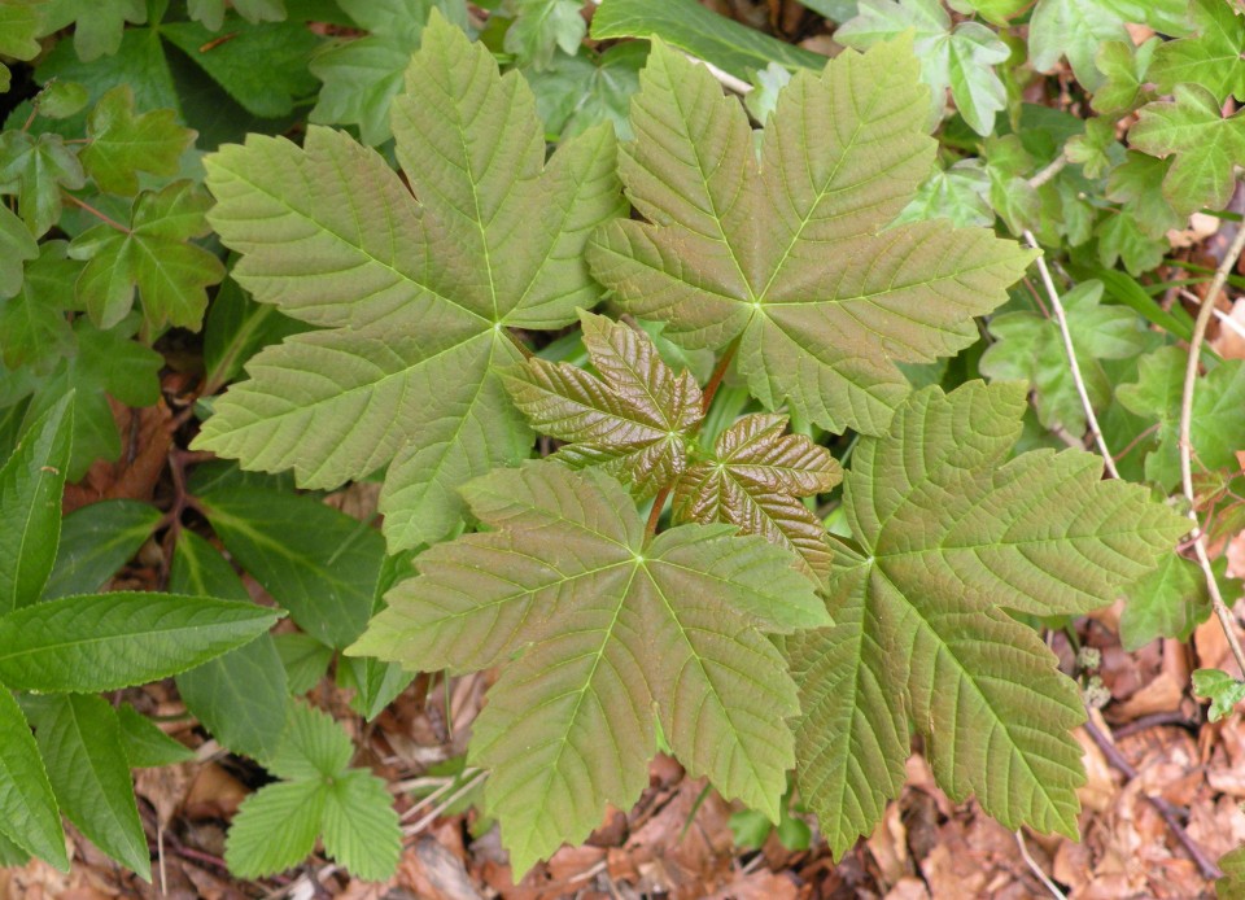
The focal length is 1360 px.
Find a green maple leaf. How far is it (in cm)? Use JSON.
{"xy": [406, 284], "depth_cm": 32.2}
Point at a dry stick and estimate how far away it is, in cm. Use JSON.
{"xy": [1071, 357], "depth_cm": 43.5}
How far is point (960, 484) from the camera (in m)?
0.332
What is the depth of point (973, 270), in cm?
32.1
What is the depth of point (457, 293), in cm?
32.5
